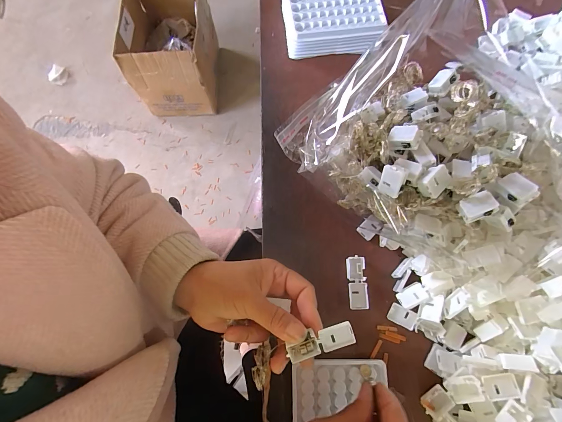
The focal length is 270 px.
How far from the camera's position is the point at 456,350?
0.281m

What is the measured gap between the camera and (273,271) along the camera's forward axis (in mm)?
258

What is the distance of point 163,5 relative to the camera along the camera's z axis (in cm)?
109.9

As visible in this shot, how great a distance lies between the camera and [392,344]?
28.9 cm

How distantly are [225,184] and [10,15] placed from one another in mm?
1400

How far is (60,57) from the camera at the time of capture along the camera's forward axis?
1.320 m

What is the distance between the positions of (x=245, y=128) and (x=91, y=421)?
110.0 centimetres

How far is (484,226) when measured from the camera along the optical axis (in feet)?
0.877

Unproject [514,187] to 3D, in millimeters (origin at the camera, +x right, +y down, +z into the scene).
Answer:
(202, -20, 235)

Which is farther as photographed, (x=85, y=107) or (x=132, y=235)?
(x=85, y=107)

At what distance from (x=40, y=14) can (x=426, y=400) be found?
2102 mm

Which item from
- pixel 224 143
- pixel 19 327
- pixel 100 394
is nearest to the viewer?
pixel 19 327

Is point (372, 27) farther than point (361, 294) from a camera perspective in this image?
Yes

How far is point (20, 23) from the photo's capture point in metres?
1.319

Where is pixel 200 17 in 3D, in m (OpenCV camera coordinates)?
(-0.294, -0.707, 0.993)

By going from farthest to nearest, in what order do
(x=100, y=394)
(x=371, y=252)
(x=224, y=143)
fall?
(x=224, y=143), (x=371, y=252), (x=100, y=394)

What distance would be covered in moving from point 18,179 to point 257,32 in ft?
4.599

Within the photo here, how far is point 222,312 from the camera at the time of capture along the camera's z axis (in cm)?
23.5

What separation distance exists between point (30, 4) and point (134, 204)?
186.3cm

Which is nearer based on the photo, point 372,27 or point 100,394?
point 100,394

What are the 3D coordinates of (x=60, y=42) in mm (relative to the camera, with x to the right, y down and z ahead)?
(-1071, -817, 1323)

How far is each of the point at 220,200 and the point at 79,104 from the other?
2.658 feet

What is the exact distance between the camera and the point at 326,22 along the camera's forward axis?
360 mm
